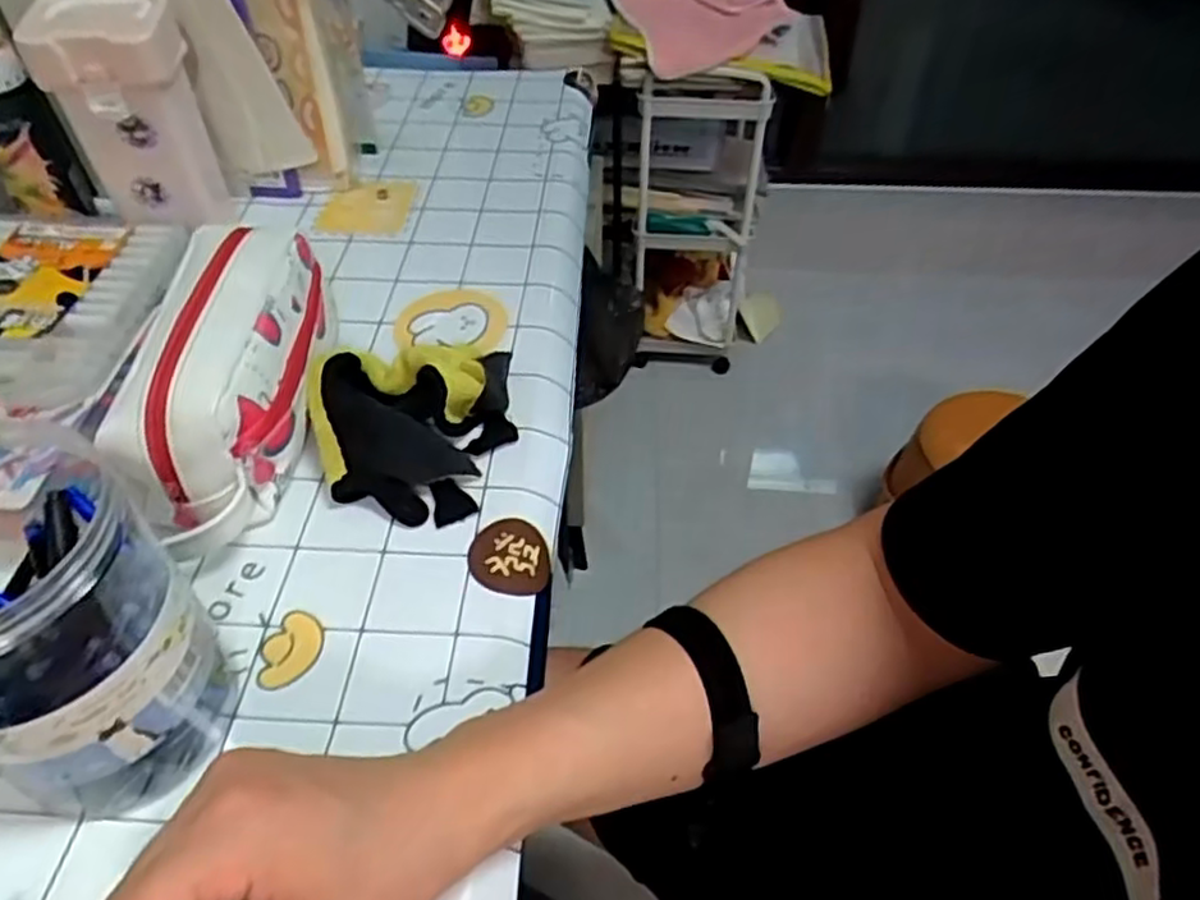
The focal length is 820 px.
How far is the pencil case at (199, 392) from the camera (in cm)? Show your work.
Endpoints: (301, 234), (156, 533)
True span ≈ 19.1 cm
Span in the image = √((301 - 156)² + (533 - 234)²) = 332 px
Depth = focal length × true span / span in the image = 820 × 19.1 / 332 = 47.2 cm
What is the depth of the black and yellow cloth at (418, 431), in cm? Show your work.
Endpoints: (313, 436), (518, 436)
True span ≈ 12.3 cm
Span in the image = 518 - 313 = 205 px
Depth = focal length × true span / span in the image = 820 × 12.3 / 205 = 49.2 cm
